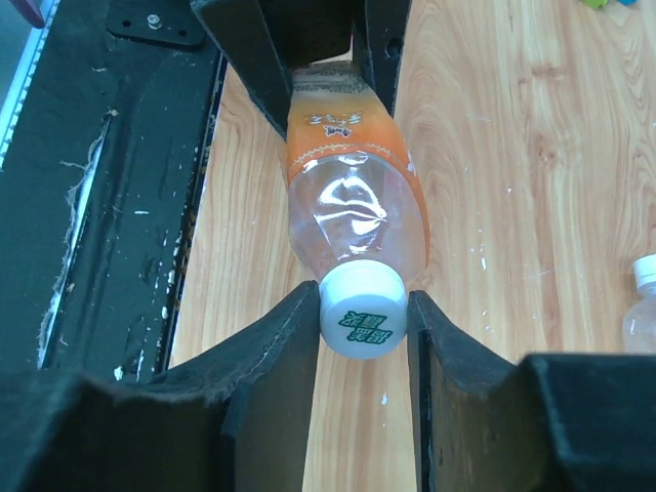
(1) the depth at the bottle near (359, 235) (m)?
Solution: 0.156 meters
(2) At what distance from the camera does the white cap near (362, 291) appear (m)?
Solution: 0.137 meters
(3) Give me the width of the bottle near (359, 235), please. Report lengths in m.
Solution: 0.054 meters
